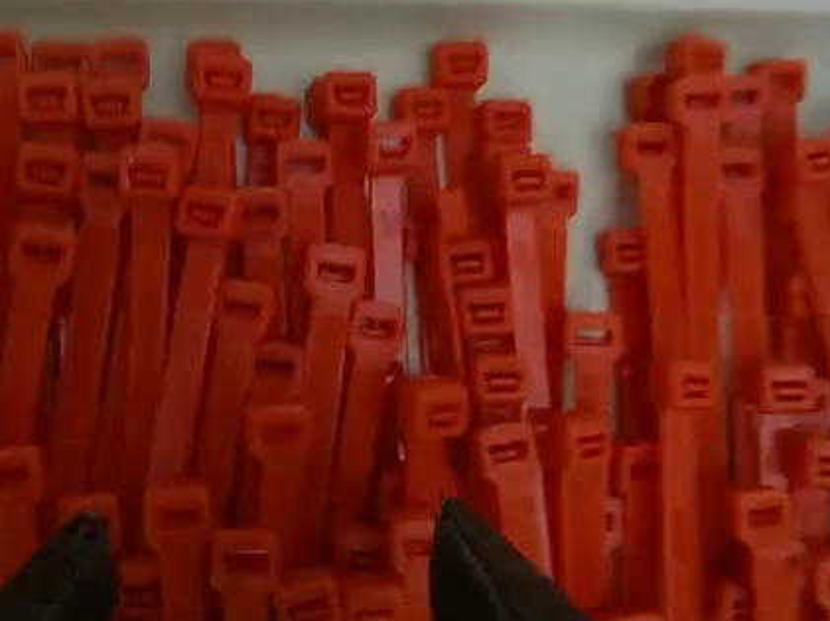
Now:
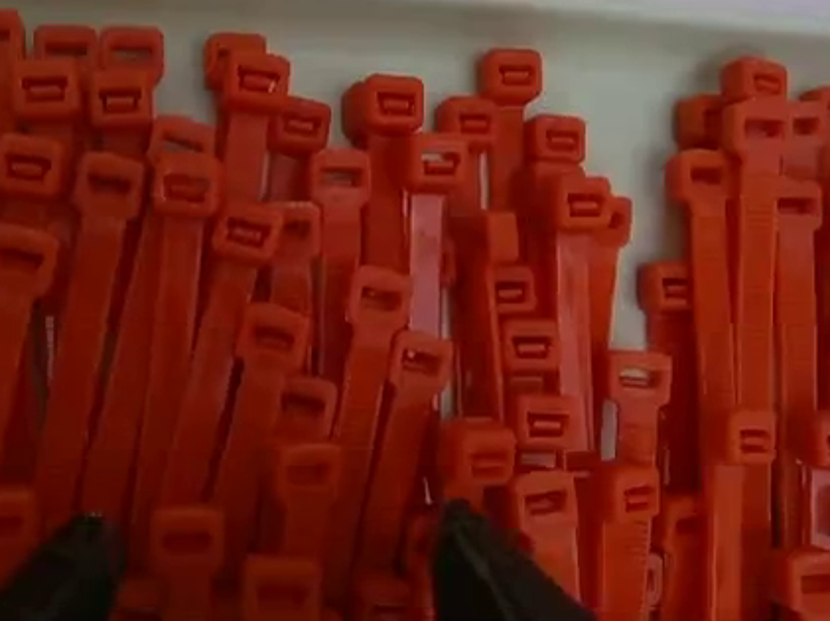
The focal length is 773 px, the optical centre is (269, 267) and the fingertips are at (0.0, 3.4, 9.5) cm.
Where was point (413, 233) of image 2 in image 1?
[374, 212]
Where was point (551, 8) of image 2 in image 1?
[496, 1]
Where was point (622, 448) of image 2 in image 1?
[579, 401]
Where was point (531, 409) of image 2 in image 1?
[488, 368]
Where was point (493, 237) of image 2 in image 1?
[443, 213]
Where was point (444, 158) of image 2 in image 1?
[400, 143]
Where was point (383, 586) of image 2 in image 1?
[357, 534]
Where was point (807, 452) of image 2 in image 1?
[754, 398]
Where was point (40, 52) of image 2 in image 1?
[37, 65]
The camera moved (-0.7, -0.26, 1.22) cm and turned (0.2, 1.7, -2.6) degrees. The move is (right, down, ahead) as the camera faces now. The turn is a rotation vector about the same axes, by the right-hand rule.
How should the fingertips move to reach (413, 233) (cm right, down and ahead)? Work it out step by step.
Match in image 1: (374, 212)
Lens distortion: small
Corrected for the turn = (374, 212) rotated by (-0.2, -1.7, 2.6) degrees = (353, 219)
Shift in x = 353 - 413 = -60 px
Pixels from centre = 353 - 269 = 84 px
Depth = (focal length * move right - pixels from centre * move ahead) / shift = (773 * (-0.7) - 84 * 1.22) / (-60) = (-541.1 - 102.48) / (-60) = -643.58 / (-60) = 10.7 cm
Right of the camera = (x - centre x) * depth / focal length = (413 - 269) * 10.7 / 773 = 2.0 cm
Down from the camera = (y - centre y) * depth / focal length = (233 - 267) * 10.7 / 773 = -0.5 cm
Offset = (right, down, depth) - fingertips = (2.0, -0.5, 10.7) - (0.0, 3.4, 9.5) = (2.0, -3.9, 1.2) cm
Would closing now pinch that exact spot? no
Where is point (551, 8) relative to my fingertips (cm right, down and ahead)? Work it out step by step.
Match in image 1: (496, 1)
Lens distortion: small
Corrected for the turn = (496, 1) rotated by (-0.2, -1.7, 2.6) degrees = (483, 16)
Shift in x = 483 - 551 = -68 px
Pixels from centre = 483 - 269 = 214 px
Depth = (focal length * move right - pixels from centre * move ahead) / shift = (773 * (-0.7) - 214 * 1.22) / (-68) = (-541.1 - 261.08) / (-68) = -802.18 / (-68) = 11.8 cm
Right of the camera = (x - centre x) * depth / focal length = (551 - 269) * 11.8 / 773 = 4.3 cm
Down from the camera = (y - centre y) * depth / focal length = (8 - 267) * 11.8 / 773 = -4.0 cm
Offset = (right, down, depth) - fingertips = (4.3, -4.0, 11.8) - (0.0, 3.4, 9.5) = (4.3, -7.4, 2.3) cm
Would closing now pinch that exact spot? no
